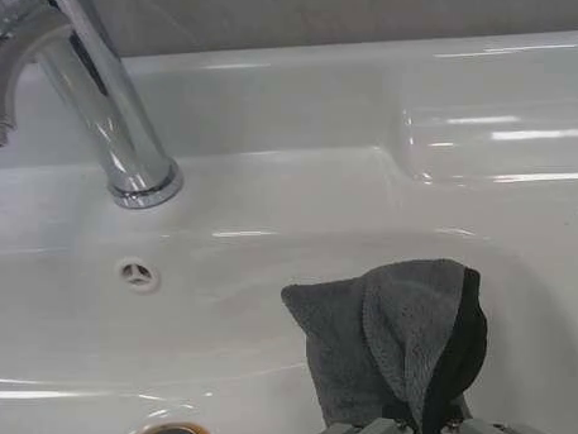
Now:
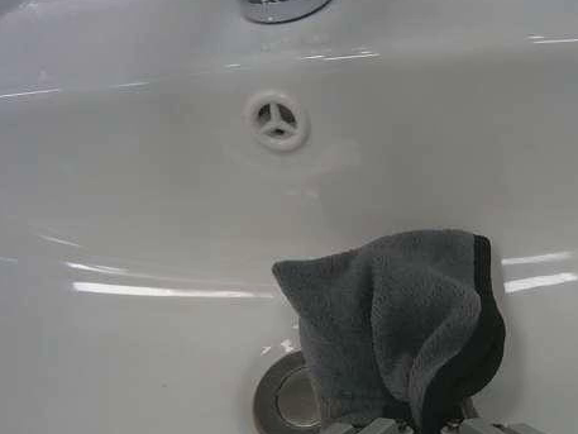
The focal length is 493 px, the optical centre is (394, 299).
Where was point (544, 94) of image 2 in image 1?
[312, 258]
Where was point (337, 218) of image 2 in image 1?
[184, 335]
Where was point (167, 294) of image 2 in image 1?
[51, 395]
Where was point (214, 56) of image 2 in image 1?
[93, 232]
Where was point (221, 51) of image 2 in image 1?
[98, 228]
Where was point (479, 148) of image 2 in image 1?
[277, 289]
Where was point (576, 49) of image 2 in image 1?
[325, 235]
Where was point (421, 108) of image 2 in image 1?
[236, 266]
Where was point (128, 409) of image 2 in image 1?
out of view
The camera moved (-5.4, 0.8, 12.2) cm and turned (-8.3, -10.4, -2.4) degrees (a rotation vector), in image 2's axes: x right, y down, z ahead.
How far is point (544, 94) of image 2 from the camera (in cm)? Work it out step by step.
Match in image 1: (312, 258)
Lens distortion: small
Without the rotation = (312, 258) rotated by (8.3, 10.4, 2.4) degrees = (405, 184)
Shift in x = 405 - 544 = -139 px
Pixels from centre = 405 - 394 = 11 px
Depth = (focal length · move right - pixels from centre · move ahead) / shift = (493 · (-5.4) - 11 · 12.2) / (-139) = (-2662.2 - 134.2) / (-139) = -2796.4 / (-139) = 20.1 cm
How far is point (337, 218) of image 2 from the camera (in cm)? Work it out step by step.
Match in image 1: (184, 335)
Lens distortion: small
Without the rotation = (184, 335) rotated by (8.3, 10.4, 2.4) degrees = (283, 257)
Shift in x = 283 - 337 = -54 px
Pixels from centre = 283 - 394 = -111 px
Depth = (focal length · move right - pixels from centre · move ahead) / shift = (493 · (-5.4) - (-111) · 12.2) / (-54) = (-2662.2 - (-1354.2)) / (-54) = -1308 / (-54) = 24.2 cm
